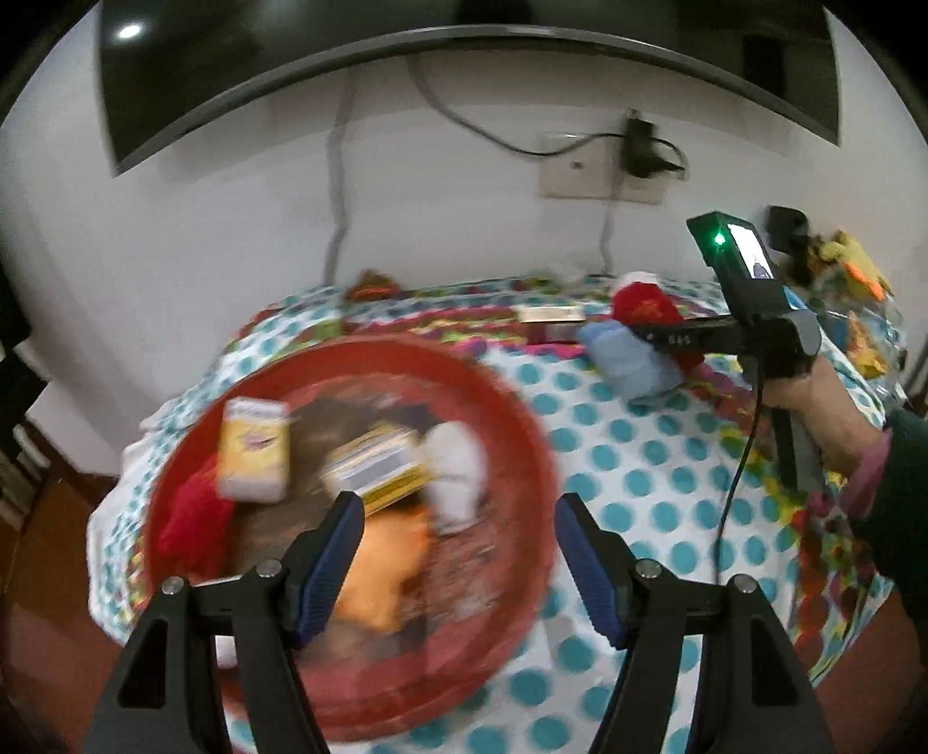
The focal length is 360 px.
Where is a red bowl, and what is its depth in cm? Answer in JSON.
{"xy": [511, 418], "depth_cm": 25.3}
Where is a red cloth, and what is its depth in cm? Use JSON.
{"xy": [191, 523], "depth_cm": 18.3}
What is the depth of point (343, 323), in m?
0.397
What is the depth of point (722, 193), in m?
0.332
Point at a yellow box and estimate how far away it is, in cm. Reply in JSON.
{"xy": [377, 469], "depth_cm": 17.8}
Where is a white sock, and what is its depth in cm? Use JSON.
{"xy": [457, 469], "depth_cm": 22.2}
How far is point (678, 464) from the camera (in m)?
0.237
